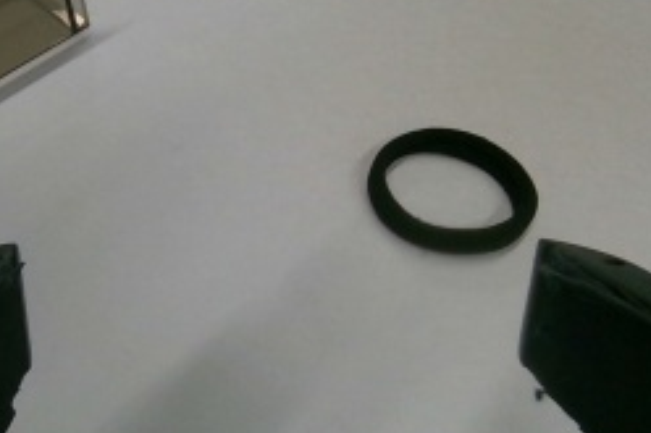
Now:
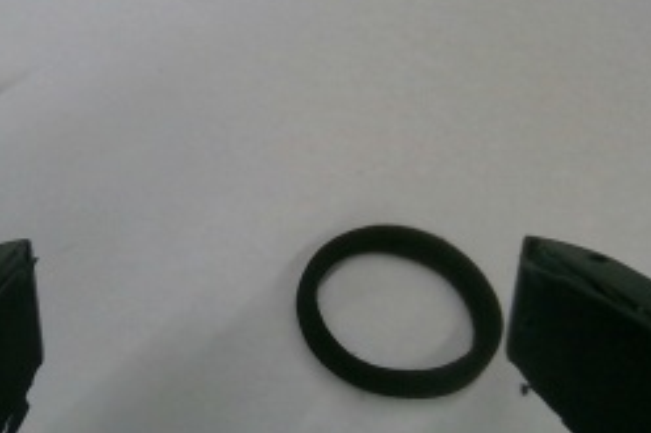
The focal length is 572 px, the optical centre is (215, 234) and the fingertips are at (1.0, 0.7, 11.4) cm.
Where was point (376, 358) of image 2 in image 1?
[436, 220]
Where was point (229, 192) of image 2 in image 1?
[308, 107]
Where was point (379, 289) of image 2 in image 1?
[435, 176]
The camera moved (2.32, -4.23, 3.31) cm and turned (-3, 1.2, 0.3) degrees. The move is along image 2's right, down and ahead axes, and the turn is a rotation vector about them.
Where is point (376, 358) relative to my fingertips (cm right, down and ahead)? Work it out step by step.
In image 1: (436, 220)
Lens distortion: small
Without the rotation = (436, 220) rotated by (3, -1.2, -0.3) degrees = (423, 189)
Shift in y = 189 - 358 = -169 px
Pixels from centre = 189 - 234 = -45 px
Depth = (focal length × move down - pixels from centre × move ahead) / shift = (572 × (-4.23) - (-45) × 3.31) / (-169) = (-2419.56 - (-148.95)) / (-169) = -2270.61 / (-169) = 13.4 cm
Right of the camera = (x - centre x) × depth / focal length = (376 - 215) × 13.4 / 572 = 3.8 cm
Down from the camera = (y - centre y) × depth / focal length = (358 - 234) × 13.4 / 572 = 2.9 cm
Offset = (right, down, depth) - fingertips = (3.8, 2.9, 13.4) - (1.0, 0.7, 11.4) = (2.8, 2.2, 2.0) cm
Is that point where the fingertips would close? no
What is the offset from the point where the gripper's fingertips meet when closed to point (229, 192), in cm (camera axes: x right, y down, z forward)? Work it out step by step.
In image 1: (308, 107)
Lens distortion: small
Without the rotation = (308, 107) rotated by (3, -1.2, -0.3) degrees = (296, 75)
Shift in y = 75 - 192 = -117 px
Pixels from centre = 75 - 234 = -159 px
Depth = (focal length × move down - pixels from centre × move ahead) / shift = (572 × (-4.23) - (-159) × 3.31) / (-117) = (-2419.56 - (-526.29)) / (-117) = -1893.27 / (-117) = 16.2 cm
Right of the camera = (x - centre x) × depth / focal length = (229 - 215) × 16.2 / 572 = 0.4 cm
Down from the camera = (y - centre y) × depth / focal length = (192 - 234) × 16.2 / 572 = -1.2 cm
Offset = (right, down, depth) - fingertips = (0.4, -1.2, 16.2) - (1.0, 0.7, 11.4) = (-0.6, -1.9, 4.8) cm
Is that point where the fingertips would close? no
